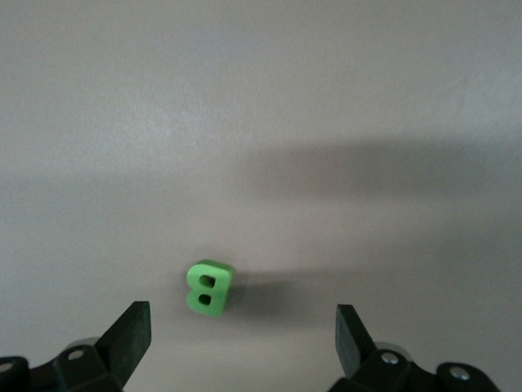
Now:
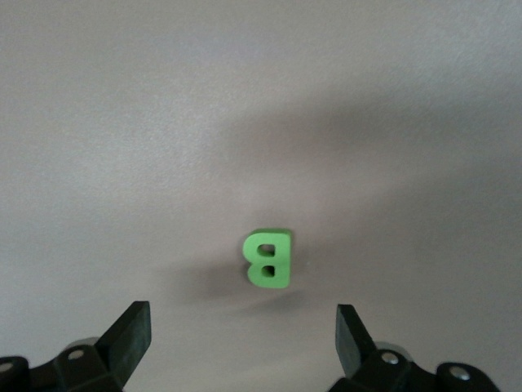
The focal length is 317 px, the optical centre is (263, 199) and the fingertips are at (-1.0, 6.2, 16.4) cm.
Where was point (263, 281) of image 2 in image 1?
[198, 307]
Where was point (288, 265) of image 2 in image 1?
[224, 298]
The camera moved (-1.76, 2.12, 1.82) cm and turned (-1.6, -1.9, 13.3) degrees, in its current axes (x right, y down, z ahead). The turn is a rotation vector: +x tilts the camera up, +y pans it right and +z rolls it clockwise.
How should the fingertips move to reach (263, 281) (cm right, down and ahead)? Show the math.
Match in image 1: (198, 307)
Lens distortion: small
Corrected for the turn = (198, 307) rotated by (1.6, 1.9, -13.3) degrees = (234, 307)
Parallax in x = 234 − 263 = -29 px
Pixels from centre = 234 − 263 = -29 px
Depth = (focal length × move right − pixels from centre × move ahead) / parallax = (317 × (-1.76) − (-29) × 1.82) / (-29) = (-557.92 − (-52.78)) / (-29) = -505.14 / (-29) = 17.4 cm
Right of the camera = (x − centre x) × depth / focal length = (263 − 263) × 17.4 / 317 = 0.0 cm
Down from the camera = (y − centre y) × depth / focal length = (281 − 199) × 17.4 / 317 = 4.5 cm
Offset = (right, down, depth) − fingertips = (0.0, 4.5, 17.4) − (-1.0, 6.2, 16.4) = (1.0, -1.7, 1.0) cm
If I closed now, would that point be between the fingertips? maybe
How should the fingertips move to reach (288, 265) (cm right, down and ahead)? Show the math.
Match in image 1: (224, 298)
Lens distortion: small
Corrected for the turn = (224, 298) rotated by (1.6, 1.9, -13.3) degrees = (257, 293)
Parallax in x = 257 − 288 = -31 px
Pixels from centre = 257 − 263 = -6 px
Depth = (focal length × move right − pixels from centre × move ahead) / parallax = (317 × (-1.76) − (-6) × 1.82) / (-31) = (-557.92 − (-10.92)) / (-31) = -547 / (-31) = 17.6 cm
Right of the camera = (x − centre x) × depth / focal length = (288 − 263) × 17.6 / 317 = 1.4 cm
Down from the camera = (y − centre y) × depth / focal length = (265 − 199) × 17.6 / 317 = 3.7 cm
Offset = (right, down, depth) − fingertips = (1.4, 3.7, 17.6) − (-1.0, 6.2, 16.4) = (2.4, -2.5, 1.2) cm
If I closed now, would that point be between the fingertips? no
